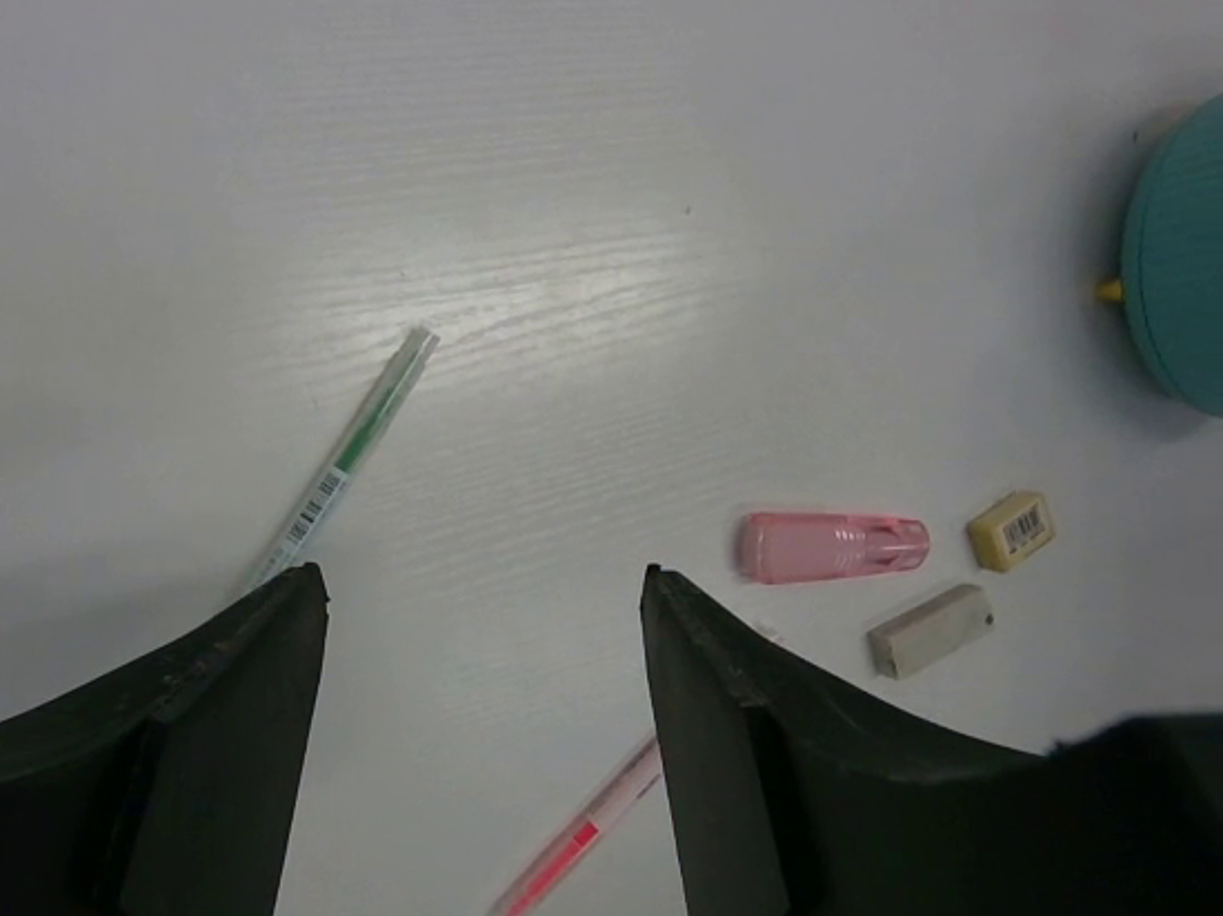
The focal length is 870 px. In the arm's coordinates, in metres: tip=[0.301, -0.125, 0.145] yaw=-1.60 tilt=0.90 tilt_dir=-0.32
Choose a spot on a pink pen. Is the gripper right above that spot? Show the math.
Pink pen: at (637, 777)
Where the gripper would land: (352, 528)
Gap right in the image ≈ 0.105 m
Gap up in the image ≈ -0.097 m
Image right, in the arm's axes = (cos(yaw), sin(yaw)) = (cos(-1.60), sin(-1.60)) = (-0.029, -1.000)
Image up, in the arm's axes = (-sin(yaw), cos(yaw)) = (1.000, -0.029)
Move = gap right × image right + gap up × image up = 0.105 × (-0.029, -1.000) + (-0.097) × (1.000, -0.029) = (-0.100, -0.102) m
Target = tip + move = (0.301, -0.125) + (-0.100, -0.102) = (0.201, -0.227) m
Length of the move = √((-0.100)² + (-0.102)²) = 0.143 m
Lined up (within 0.02 m)? 0.143 ≥ 0.02, so no
